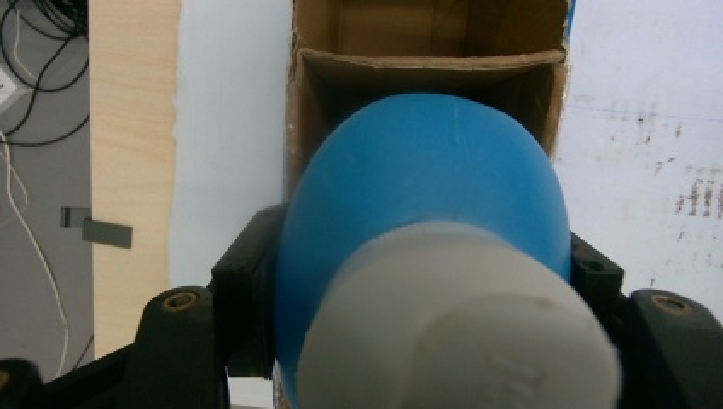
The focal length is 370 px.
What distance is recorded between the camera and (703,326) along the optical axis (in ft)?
0.23

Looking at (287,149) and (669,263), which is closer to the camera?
(287,149)

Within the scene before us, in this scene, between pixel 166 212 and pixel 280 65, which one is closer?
pixel 280 65

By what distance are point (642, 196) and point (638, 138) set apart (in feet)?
0.16

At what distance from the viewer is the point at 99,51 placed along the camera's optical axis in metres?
0.31

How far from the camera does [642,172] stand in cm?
29.8

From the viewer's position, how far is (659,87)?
287 mm

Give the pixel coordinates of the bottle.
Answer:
(427,190)

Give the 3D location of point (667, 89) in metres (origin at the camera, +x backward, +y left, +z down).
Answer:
(-0.287, -0.239, -0.091)

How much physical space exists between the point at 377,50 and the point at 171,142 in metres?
0.19

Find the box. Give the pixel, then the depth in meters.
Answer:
[427,65], 0.133 meters

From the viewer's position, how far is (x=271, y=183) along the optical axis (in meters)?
0.31

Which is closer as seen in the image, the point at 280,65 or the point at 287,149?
the point at 287,149

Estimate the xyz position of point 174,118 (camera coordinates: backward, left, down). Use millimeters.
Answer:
(-304, 155, -72)

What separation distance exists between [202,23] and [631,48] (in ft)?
1.10

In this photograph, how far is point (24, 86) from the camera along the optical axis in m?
0.95

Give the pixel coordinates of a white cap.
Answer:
[452,329]

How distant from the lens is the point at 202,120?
30.2 centimetres

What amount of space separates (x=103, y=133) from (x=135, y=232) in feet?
0.30

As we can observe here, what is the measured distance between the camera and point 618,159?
0.974ft
